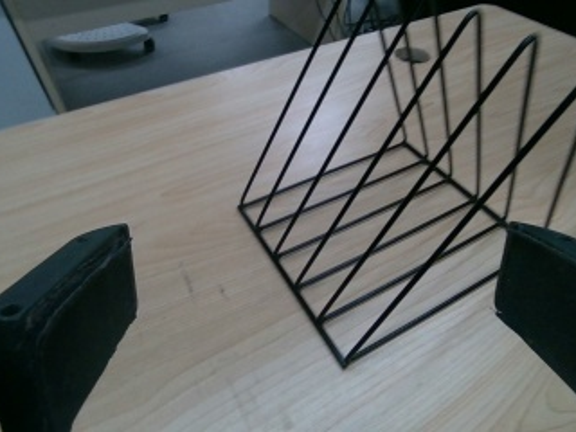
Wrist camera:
The table at 114,180 is how far from the camera? Use cm. Just the number.
36.3
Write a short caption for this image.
A black wire rack stands on a light wooden table between two dark gripper fingers.
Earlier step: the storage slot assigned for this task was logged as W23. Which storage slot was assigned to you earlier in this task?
The assigned storage slot was W23.
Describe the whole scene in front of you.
A black wire rack with slanted, pointed dividers stands on a light wood-grain tabletop, with your dark gripper fingers at the left and right edges. Behind the table there is a grey floor, with a pale object that has dark wheels at the upper left.
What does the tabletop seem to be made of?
Light wood or wood-look laminate
